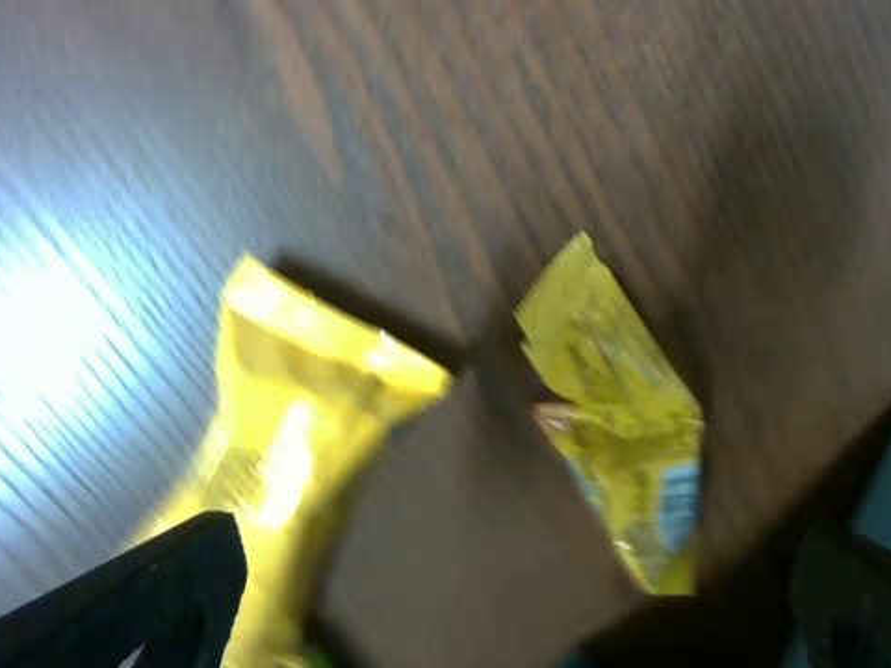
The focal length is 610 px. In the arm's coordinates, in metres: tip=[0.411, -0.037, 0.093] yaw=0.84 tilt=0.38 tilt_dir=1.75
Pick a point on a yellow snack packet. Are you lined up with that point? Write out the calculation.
Yellow snack packet: pixel (624, 429)
Where the gripper would land: (442, 401)
Gap right in the picture ≈ 0.055 m
Gap up in the picture ≈ -0.009 m
Picture right, in the arm's axes = (cos(yaw), sin(yaw)) = (cos(0.84), sin(0.84)) = (0.667, 0.745)
Picture up, in the arm's axes = (-sin(yaw), cos(yaw)) = (-0.745, 0.667)
Move = gap right * picture right + gap up * picture up = 0.055 * (0.667, 0.745) + (-0.009) * (-0.745, 0.667) = (0.043, 0.035) m
New position = tip + move = (0.411, -0.037) + (0.043, 0.035) = (0.454, -0.002) m
Distance to move = sqrt(0.043^2 + 0.035^2) = 0.055 m
Lined up (within 0.02 m)? 0.055 >= 0.02, so no
